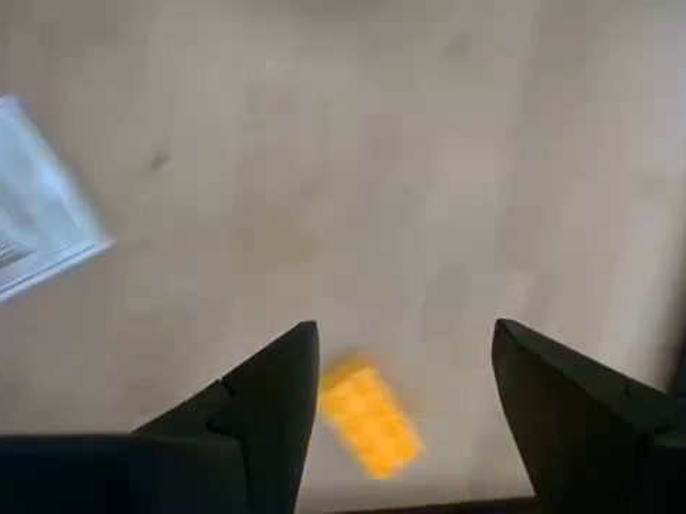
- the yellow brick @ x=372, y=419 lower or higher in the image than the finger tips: lower
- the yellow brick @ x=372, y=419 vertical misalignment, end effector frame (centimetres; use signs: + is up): -11
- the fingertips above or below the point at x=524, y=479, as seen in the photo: above
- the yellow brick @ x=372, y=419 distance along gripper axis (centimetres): 10
